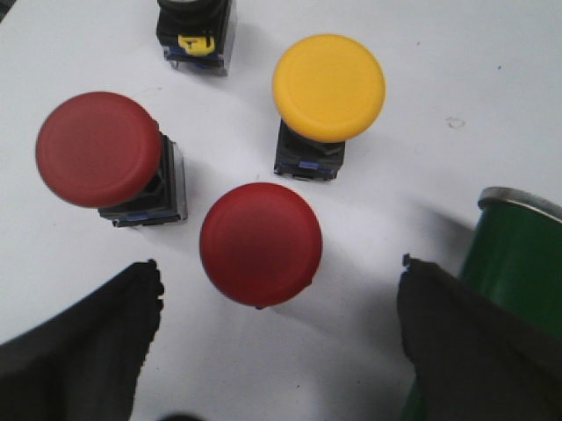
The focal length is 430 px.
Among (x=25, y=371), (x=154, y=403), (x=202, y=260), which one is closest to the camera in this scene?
(x=25, y=371)

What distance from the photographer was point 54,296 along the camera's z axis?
19.8 centimetres

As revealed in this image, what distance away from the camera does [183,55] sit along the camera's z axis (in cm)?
20.5

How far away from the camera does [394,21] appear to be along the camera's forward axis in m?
0.232

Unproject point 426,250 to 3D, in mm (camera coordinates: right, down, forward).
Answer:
(70, 29, 209)

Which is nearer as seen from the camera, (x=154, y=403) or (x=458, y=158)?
(x=154, y=403)

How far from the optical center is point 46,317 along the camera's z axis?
19.7 centimetres

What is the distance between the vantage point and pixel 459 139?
8.67 inches

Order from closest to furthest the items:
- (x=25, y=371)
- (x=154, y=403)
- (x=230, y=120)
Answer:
(x=25, y=371), (x=154, y=403), (x=230, y=120)

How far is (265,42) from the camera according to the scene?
0.745 feet

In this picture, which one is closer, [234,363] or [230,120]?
[234,363]

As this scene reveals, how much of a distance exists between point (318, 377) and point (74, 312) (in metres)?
0.140

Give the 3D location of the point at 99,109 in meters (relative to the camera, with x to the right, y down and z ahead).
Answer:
(-0.058, -0.026, 0.139)

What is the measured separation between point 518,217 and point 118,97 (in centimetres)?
13.7

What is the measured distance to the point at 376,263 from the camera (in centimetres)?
20.7

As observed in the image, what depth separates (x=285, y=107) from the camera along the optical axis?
0.142m

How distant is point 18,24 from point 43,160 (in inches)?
5.20

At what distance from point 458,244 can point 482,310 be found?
13.3cm

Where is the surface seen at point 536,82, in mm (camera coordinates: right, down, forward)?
(134, -57, 227)

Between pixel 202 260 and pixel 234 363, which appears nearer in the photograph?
pixel 202 260

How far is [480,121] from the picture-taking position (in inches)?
8.76

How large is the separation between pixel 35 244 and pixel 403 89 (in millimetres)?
196

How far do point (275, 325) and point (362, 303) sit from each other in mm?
42
